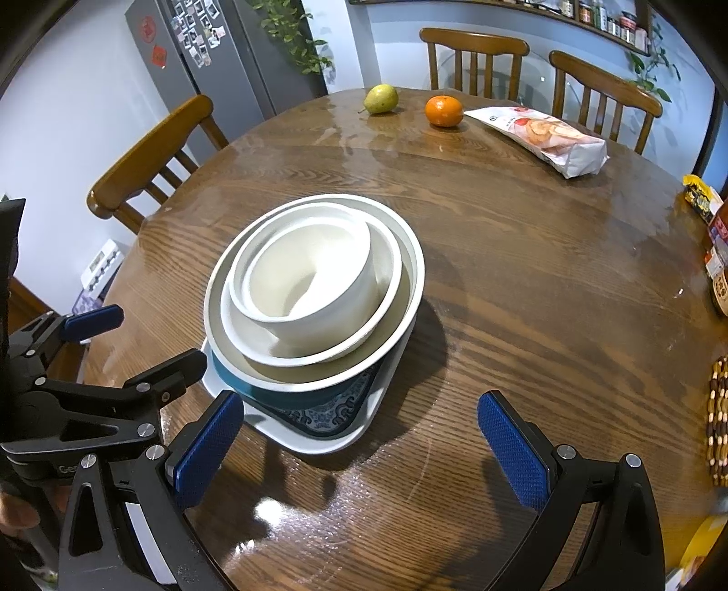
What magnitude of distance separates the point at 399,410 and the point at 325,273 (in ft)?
0.344

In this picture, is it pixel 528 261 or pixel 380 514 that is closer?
pixel 380 514

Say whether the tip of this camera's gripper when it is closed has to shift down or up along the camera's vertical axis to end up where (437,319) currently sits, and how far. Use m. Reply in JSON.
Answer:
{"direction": "up", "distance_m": 0.030}

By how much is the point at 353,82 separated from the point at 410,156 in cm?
121.8

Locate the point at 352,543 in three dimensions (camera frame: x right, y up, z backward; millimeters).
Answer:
(-6, -155, -139)

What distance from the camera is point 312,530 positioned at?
147 mm

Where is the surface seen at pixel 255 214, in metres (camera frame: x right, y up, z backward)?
(-0.133, 0.122, -0.322)

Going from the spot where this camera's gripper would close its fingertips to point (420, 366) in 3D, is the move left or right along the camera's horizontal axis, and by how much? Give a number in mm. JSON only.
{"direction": "right", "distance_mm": 41}

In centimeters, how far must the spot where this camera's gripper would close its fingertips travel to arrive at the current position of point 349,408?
5.8

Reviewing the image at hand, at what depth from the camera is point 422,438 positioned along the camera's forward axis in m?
0.170

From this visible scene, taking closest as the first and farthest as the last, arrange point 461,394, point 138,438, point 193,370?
point 138,438 → point 193,370 → point 461,394

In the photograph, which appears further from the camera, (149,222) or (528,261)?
(149,222)

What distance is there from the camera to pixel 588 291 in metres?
0.196

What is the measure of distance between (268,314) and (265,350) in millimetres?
22

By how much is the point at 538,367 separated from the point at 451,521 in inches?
4.97

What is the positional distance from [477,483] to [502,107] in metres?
0.568

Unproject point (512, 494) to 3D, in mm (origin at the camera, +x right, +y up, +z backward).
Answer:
(100, -123, -138)

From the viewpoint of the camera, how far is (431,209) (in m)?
0.273

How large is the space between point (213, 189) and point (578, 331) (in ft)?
1.728

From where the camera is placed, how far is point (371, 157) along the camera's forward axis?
34.3 centimetres

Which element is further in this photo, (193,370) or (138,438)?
(193,370)

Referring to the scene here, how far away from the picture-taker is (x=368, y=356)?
0.138 m

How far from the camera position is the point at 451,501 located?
0.145 m

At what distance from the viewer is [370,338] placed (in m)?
0.143

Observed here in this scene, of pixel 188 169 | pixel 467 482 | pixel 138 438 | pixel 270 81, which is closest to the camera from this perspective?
pixel 138 438

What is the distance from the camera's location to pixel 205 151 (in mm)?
1329

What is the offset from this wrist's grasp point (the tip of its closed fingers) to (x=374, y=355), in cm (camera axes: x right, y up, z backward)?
(0.5, 1.5, -0.3)
